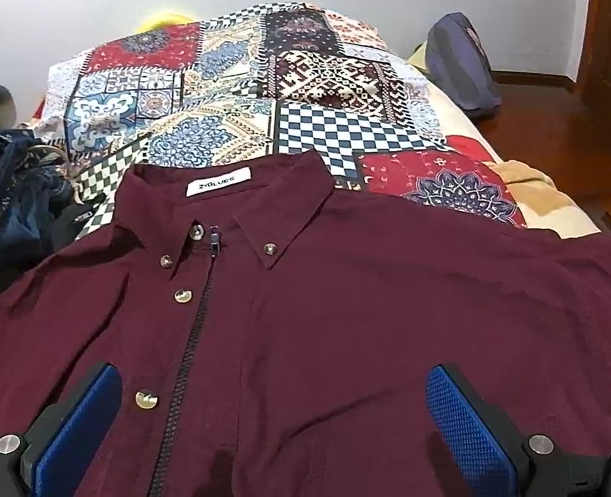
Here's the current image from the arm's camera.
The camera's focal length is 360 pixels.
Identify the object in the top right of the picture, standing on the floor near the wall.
It looks like a grey and dark blue bag or backpack.

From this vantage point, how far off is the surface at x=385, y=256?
27.4 centimeters

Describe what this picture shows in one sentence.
A maroon collared shirt with a zipper and buttons is spread out on a bed with a patchwork-patterned cover, with two blue gripper pads in the foreground.

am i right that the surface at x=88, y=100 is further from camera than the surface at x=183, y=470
Yes

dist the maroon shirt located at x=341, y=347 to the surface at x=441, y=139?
39.8 centimeters

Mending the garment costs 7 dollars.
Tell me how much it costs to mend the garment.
7 dollars

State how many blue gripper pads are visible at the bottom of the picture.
There are two blue gripper pads.

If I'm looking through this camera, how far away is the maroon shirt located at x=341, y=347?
21.5 centimeters

